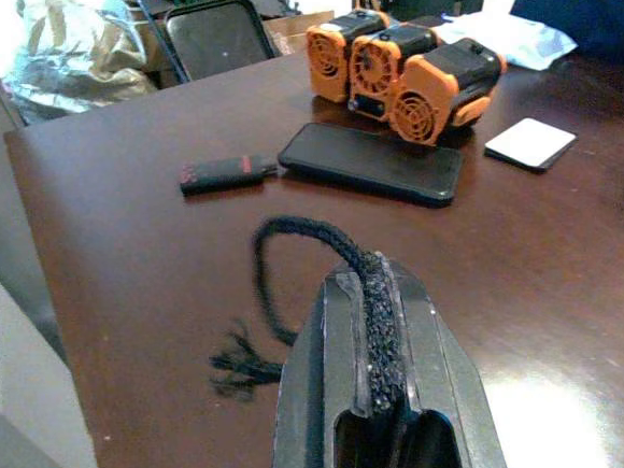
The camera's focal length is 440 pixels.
Q: How far is it from the surface at [559, 351] over to the surface at [313, 75]? (Unit: cm) Leave out the unit.
A: 37.4
Q: Out of the surface at [183, 444] and the surface at [349, 336], which one is the farther away?
A: surface at [183, 444]
Q: am i right that the surface at [559, 351] is further from camera than the surface at [31, 223]
A: nope
Q: Tell me how far into the scene the surface at [193, 326] sits, measured from the camera. (Unit: cm) Leave out the unit.
A: 26.5
Q: From this vantage point, how far off is the surface at [313, 75]? (Unit: cm) Leave out the unit.
A: 48.8
Q: Work out how far the surface at [251, 117] is from the camera's viewpoint. (Unit: cm) Leave out the unit.
A: 47.2
